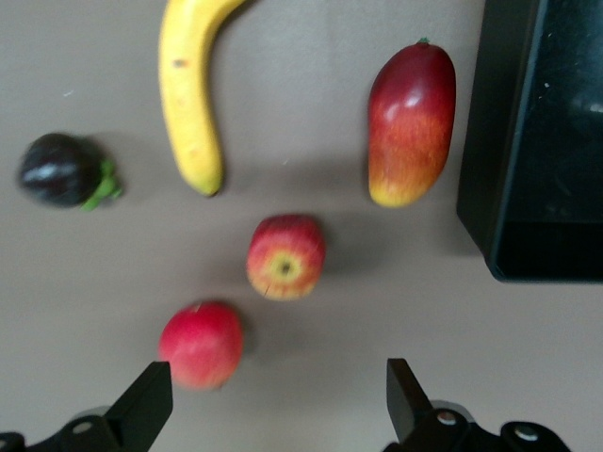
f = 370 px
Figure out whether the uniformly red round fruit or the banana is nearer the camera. the banana
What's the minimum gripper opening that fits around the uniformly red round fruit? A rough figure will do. 78 millimeters
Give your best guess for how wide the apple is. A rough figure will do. 63 millimeters
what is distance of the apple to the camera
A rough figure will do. 292 millimeters
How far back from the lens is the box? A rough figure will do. 304 millimeters
